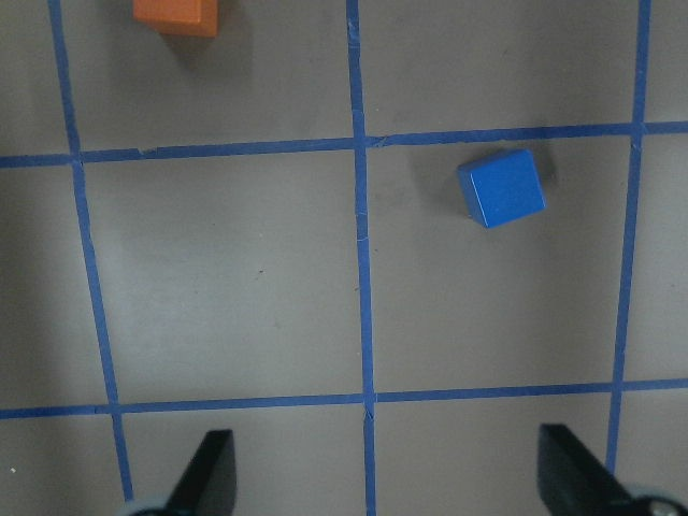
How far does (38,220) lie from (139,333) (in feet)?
0.439

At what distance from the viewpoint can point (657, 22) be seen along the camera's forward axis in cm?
40.6

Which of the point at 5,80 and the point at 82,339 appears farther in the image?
the point at 82,339

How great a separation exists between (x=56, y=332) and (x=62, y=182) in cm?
14.2

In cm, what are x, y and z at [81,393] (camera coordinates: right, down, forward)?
(-26.0, 13.4, 47.8)

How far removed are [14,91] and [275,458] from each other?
40.7cm

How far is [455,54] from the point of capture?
16.21 inches

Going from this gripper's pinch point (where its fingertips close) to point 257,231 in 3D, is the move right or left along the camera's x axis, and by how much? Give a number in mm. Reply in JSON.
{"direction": "left", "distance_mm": 94}

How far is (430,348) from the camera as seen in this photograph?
468mm

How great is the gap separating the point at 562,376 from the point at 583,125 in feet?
0.765

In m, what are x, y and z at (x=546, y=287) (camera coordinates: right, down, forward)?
(0.180, 0.030, 0.455)

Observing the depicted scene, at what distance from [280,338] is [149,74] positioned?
0.255 metres

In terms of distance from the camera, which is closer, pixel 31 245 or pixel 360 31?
pixel 360 31

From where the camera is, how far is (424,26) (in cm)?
40.7

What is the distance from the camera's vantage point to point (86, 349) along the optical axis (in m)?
0.468

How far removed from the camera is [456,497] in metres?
0.503

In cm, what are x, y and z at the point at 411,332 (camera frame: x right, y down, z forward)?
(5.7, 7.3, 46.5)

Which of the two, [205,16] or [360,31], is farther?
[360,31]

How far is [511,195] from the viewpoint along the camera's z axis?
38.7 centimetres

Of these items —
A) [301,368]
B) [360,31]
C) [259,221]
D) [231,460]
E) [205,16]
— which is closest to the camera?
[231,460]

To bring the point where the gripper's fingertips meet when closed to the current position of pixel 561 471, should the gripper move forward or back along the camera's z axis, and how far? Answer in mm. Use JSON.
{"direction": "back", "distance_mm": 31}

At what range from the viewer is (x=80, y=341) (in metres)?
0.466

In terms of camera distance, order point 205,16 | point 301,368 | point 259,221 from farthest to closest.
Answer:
point 301,368 → point 259,221 → point 205,16

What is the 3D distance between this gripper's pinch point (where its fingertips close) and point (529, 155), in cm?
28.9

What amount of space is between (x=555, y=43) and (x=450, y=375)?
0.306 m

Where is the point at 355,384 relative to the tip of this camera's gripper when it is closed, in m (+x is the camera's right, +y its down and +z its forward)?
(-0.006, 0.064, 0.316)

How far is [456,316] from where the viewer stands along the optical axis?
0.461 meters
